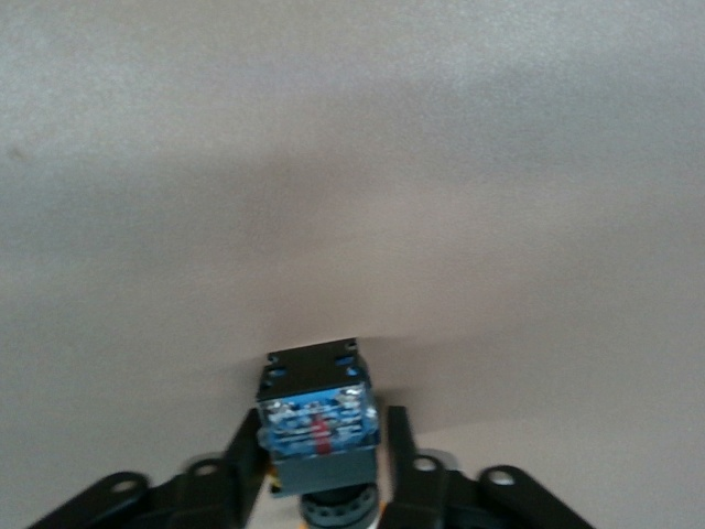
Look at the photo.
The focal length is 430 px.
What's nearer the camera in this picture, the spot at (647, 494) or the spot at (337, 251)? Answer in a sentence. Of the spot at (647, 494) and the spot at (337, 251), nearest the camera position is the spot at (337, 251).
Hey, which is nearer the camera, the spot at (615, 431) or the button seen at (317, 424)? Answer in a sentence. Of the two, the spot at (615, 431) and the button seen at (317, 424), the one nearest the camera is the button seen at (317, 424).
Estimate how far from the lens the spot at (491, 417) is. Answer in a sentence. The range from the camera to the spot at (491, 417) is 16.8 cm.
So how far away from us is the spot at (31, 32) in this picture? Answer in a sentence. The spot at (31, 32) lies at roughly 11.2 cm from the camera.
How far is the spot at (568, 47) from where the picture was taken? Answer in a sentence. Seen from the camera, the spot at (568, 47) lies at a depth of 12.4 cm.
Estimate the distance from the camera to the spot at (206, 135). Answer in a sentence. The camera sees the spot at (206, 135) at a depth of 12.4 cm.
